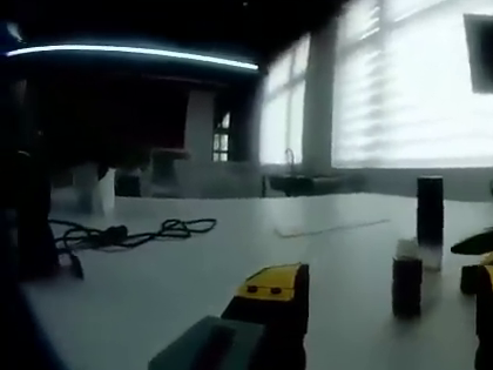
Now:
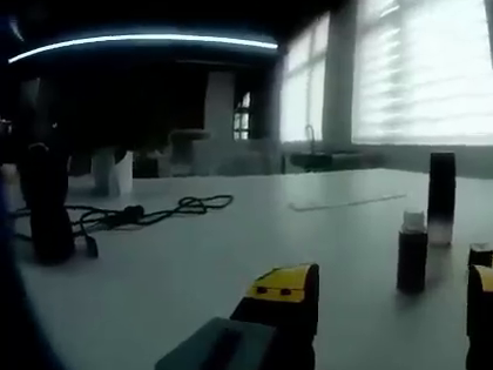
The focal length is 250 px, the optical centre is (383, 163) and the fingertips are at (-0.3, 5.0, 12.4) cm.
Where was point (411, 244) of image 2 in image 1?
[404, 270]
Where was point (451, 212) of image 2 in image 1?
[440, 236]
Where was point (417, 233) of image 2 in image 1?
[411, 259]
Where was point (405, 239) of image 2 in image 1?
[399, 265]
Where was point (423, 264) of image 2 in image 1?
[418, 290]
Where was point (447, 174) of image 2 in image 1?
[435, 199]
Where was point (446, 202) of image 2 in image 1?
[434, 226]
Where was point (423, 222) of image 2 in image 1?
[415, 248]
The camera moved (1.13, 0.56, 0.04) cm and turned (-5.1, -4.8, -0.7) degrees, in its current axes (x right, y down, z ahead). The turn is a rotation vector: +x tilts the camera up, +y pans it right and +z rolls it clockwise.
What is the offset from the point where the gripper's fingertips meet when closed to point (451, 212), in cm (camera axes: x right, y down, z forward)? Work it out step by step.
In image 1: (440, 236)
Lens distortion: small
With the camera's turn undone = (440, 236) rotated by (5.1, 4.8, 0.7) degrees = (460, 215)
Parallax in x = 460 − 451 = 9 px, too small to triangulate
Depth by eye ≈ 30.9 cm
Right of the camera ≈ 8.8 cm
Down from the camera ≈ 6.3 cm
From the fingertips = (right, down, depth) − fingertips = (8.8, 6.3, 30.9) − (-0.3, 5.0, 12.4) = (9.1, 1.3, 18.5) cm
Would the fingertips close on that exact spot? no
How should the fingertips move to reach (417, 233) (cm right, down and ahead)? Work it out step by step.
In image 1: (411, 259)
Lens distortion: too large to triangulate
Depth by eye ≈ 20.8 cm
Right of the camera ≈ 2.9 cm
Down from the camera ≈ 6.0 cm
From the fingertips = (right, down, depth) − fingertips = (2.9, 6.0, 20.8) − (-0.3, 5.0, 12.4) = (3.2, 1.0, 8.4) cm
Would the fingertips close on that exact spot? no
